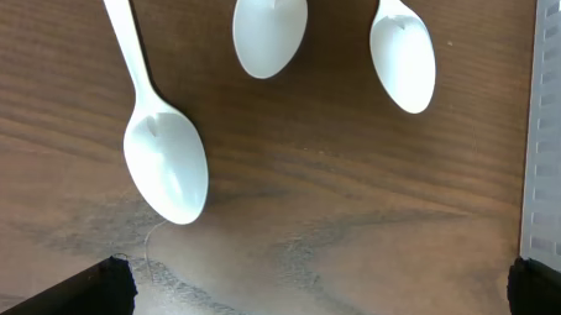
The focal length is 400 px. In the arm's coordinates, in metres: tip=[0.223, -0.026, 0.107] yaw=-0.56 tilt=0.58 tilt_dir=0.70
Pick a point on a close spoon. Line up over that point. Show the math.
Close spoon: at (163, 148)
Where the gripper would land: (270, 223)
Error right in the image: about -0.054 m
Error up in the image: about 0.037 m
Image right, in the arm's axes = (cos(yaw), sin(yaw)) = (cos(-0.56), sin(-0.56)) = (0.847, -0.531)
Image up, in the arm's axes = (-sin(yaw), cos(yaw)) = (0.531, 0.847)
Move = error right * image right + error up * image up = -0.054 * (0.847, -0.531) + 0.037 * (0.531, 0.847) = (-0.026, 0.060) m
New position = tip + move = (0.223, -0.026) + (-0.026, 0.060) = (0.197, 0.034) m
Distance to move = sqrt((-0.026)^2 + 0.060^2) = 0.065 m
Lined up already (within 0.02 m)? 0.065 >= 0.02, so no
